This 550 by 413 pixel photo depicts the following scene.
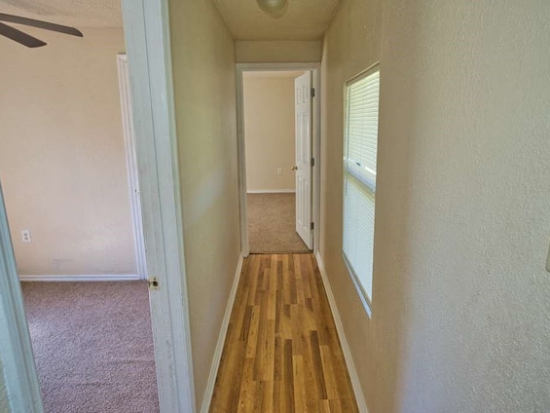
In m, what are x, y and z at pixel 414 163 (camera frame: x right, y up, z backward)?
(0.42, 0.13, -1.05)

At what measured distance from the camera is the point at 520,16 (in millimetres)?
560

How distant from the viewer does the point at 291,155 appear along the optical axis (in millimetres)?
7176

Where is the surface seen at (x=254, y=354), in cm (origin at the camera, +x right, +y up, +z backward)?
(-13, -98, -238)

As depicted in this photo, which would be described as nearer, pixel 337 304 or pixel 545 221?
pixel 545 221

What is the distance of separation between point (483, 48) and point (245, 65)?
10.5 ft

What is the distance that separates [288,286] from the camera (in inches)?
131

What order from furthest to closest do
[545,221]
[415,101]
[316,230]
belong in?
1. [316,230]
2. [415,101]
3. [545,221]

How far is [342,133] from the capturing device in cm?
242

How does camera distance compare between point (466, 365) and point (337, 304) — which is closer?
point (466, 365)

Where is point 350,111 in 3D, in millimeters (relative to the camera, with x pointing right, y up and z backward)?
(483, 602, -2240)

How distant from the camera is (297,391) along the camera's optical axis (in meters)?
2.02

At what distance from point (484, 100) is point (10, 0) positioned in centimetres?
290

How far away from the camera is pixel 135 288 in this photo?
3.34 m

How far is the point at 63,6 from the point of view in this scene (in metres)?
2.46

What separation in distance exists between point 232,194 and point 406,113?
230 centimetres

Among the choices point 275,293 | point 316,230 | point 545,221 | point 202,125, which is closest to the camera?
point 545,221

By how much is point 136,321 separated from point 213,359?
0.93 metres

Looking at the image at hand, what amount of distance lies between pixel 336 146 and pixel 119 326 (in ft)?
6.95

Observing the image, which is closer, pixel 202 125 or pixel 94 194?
pixel 202 125

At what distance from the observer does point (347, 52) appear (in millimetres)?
2166

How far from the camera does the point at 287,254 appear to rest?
4.10m

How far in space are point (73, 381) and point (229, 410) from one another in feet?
3.21
